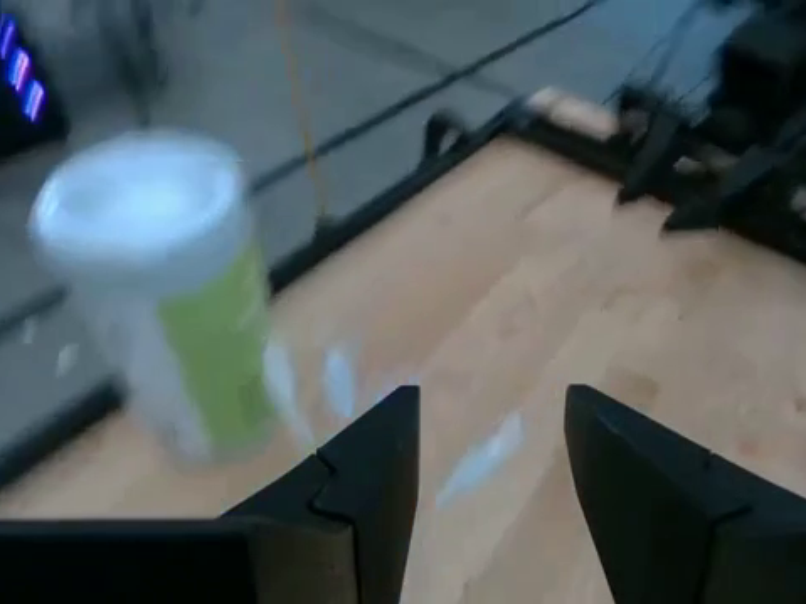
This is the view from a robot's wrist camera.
- Is the white lid found on the right side of the jaws from the camera's view? Answer yes or no.
- no
- To aim at the white lid, must I shift up or down in what my camera sees?
- Shift up, then it points at the white lid.
- How far away along the pointing direction is the white lid from the gripper fingertips?
- Close to 18.7 cm.
